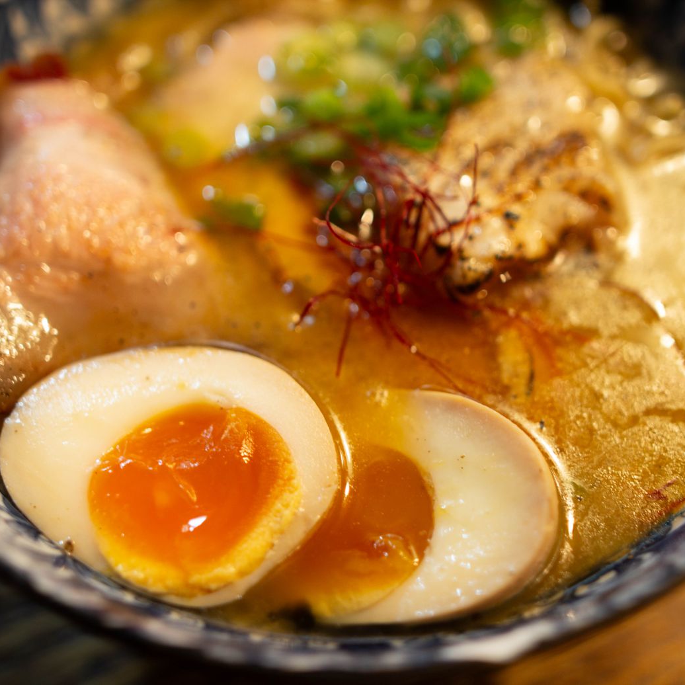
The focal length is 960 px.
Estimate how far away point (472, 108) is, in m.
0.197
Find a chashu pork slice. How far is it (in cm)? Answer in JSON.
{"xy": [59, 249], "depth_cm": 16.9}
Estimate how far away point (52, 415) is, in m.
0.153
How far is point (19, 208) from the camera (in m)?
0.173
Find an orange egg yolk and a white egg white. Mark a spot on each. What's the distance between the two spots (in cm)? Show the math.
Orange egg yolk: at (193, 499), depth ~ 14.3 cm
White egg white: at (127, 402), depth ~ 15.3 cm
Difference in the image plane ~ 1.9 cm
Depth difference = 15.3 - 14.3 = 1.0 cm
Distance = sqrt(difference in the image plane**2 + depth difference**2) = sqrt(1.9**2 + 1.0**2) = 2.1 cm
